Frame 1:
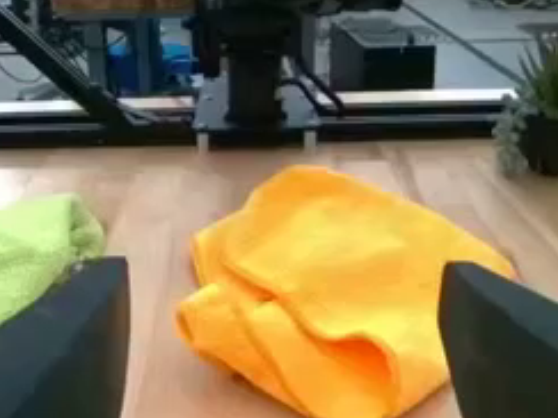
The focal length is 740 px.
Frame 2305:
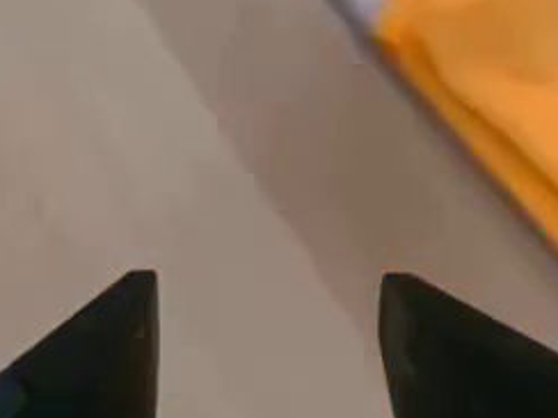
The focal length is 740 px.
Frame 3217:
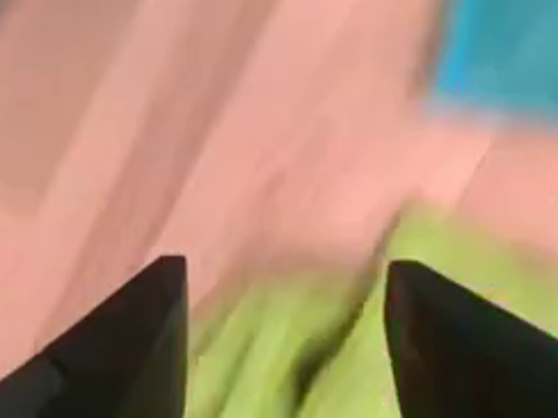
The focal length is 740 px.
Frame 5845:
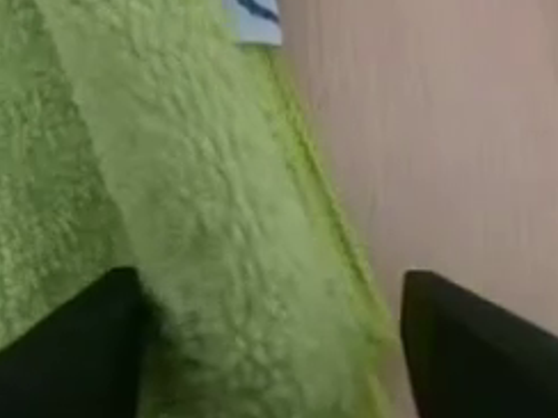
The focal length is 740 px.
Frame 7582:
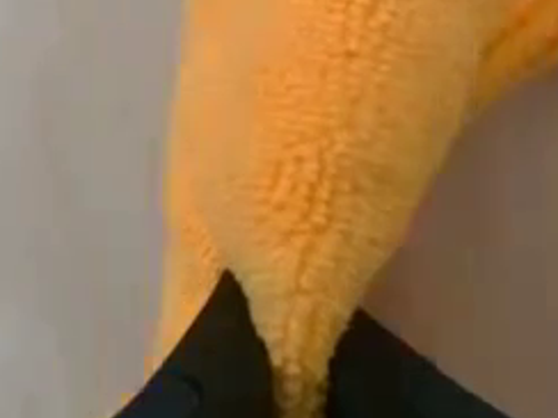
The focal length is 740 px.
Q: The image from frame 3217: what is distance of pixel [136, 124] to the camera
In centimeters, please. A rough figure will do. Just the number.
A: 28
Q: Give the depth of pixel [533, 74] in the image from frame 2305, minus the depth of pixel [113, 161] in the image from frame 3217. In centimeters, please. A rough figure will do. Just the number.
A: -5
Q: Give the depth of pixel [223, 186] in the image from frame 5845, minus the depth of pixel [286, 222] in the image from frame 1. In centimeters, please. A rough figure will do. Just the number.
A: -42
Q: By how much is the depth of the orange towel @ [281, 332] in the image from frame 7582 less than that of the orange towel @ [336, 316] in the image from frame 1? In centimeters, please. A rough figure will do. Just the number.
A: 35
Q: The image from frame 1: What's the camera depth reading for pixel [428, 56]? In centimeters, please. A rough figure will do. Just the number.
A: 256
